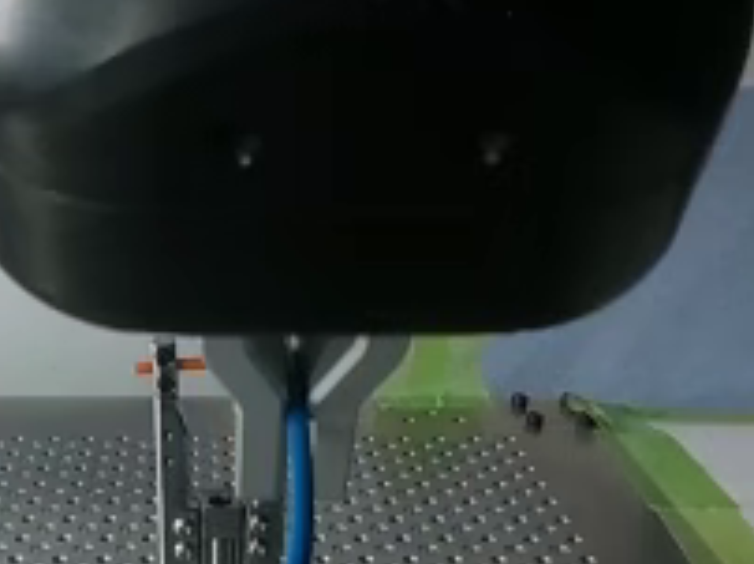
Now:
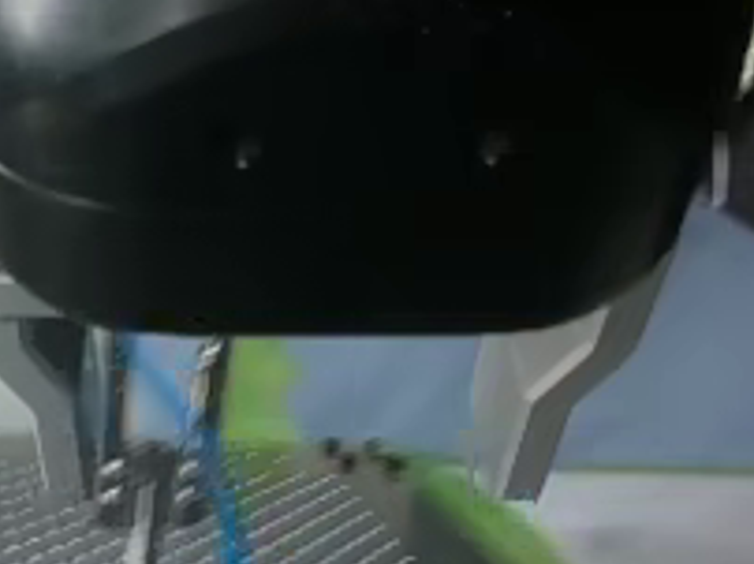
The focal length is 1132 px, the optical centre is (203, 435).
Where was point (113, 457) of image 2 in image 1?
[194, 513]
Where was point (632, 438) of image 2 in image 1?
out of view
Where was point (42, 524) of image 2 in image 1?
hidden
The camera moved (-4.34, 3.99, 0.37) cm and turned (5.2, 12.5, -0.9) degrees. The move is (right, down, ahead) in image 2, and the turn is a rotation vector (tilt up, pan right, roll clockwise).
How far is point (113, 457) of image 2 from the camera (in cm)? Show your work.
Match in image 1: (194, 513)
Lens distortion: small
Without the rotation = (194, 513) rotated by (-5.2, -12.5, 0.9) degrees = (-61, 619)
Shift in x = -61 − 113 = -174 px
Pixels from centre = -61 − 203 = -264 px
Depth = (focal length × move right − pixels from centre × move ahead) / shift = (1132 × (-4.34) − (-264) × 0.37) / (-174) = (-4912.88 − (-97.68)) / (-174) = -4815.2 / (-174) = 27.7 cm
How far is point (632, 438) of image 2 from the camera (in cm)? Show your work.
Match in image 1: out of view, so can't triangulate
Estimated depth ≈ 85.2 cm
